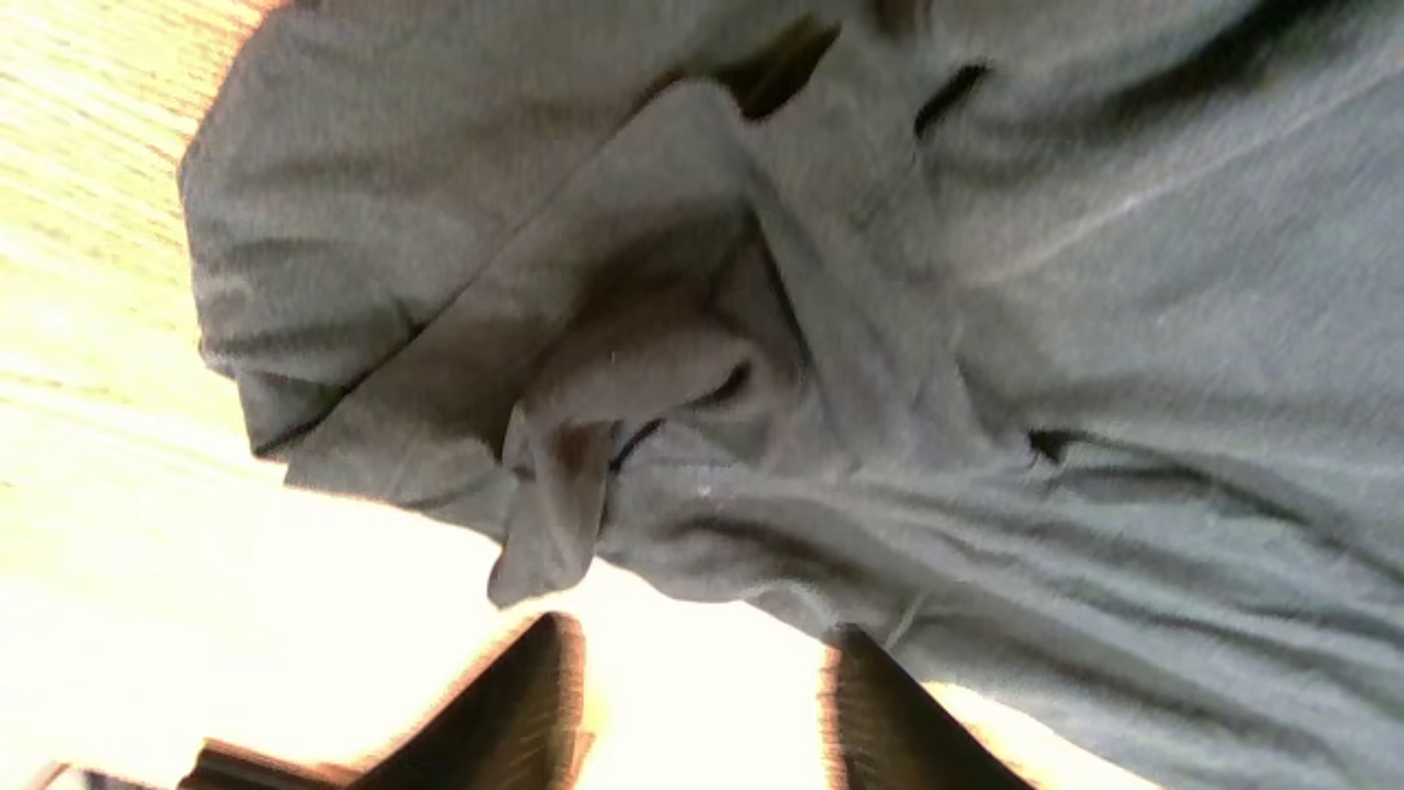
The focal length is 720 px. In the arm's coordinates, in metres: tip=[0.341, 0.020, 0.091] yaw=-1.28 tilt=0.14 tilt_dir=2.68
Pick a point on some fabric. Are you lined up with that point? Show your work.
Fabric: pixel (856, 310)
Spot straight below the gripper: (734, 381)
Error right in the image ≈ 0.025 m
Error up in the image ≈ 0.014 m
Image right, in the arm's axes = (cos(yaw), sin(yaw)) = (cos(-1.28), sin(-1.28)) = (0.287, -0.958)
Image up, in the arm's axes = (-sin(yaw), cos(yaw)) = (0.958, 0.287)
Move = error right × image right + error up × image up = 0.025 × (0.287, -0.958) + 0.014 × (0.958, 0.287) = (0.021, -0.020) m
Goal = tip + move = (0.341, 0.020) + (0.021, -0.020) = (0.362, 0.000) m
Distance to move = √(0.021² + (-0.020)²) = 0.029 m
Lined up (within 0.02 m)? 0.029 ≥ 0.02, so no
